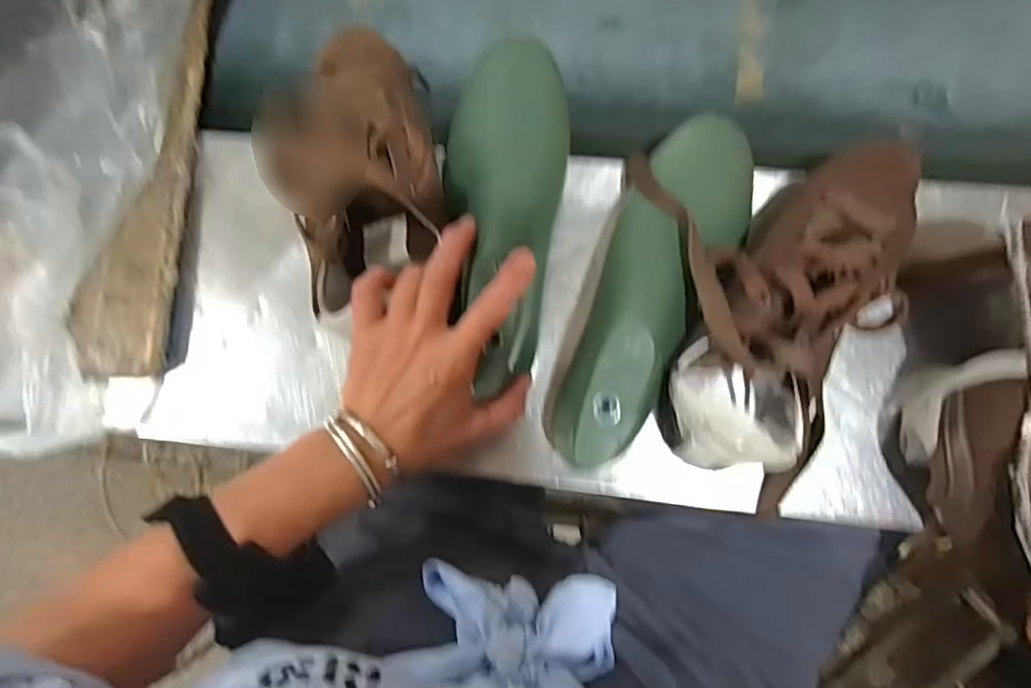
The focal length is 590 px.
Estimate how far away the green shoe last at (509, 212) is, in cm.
38.8
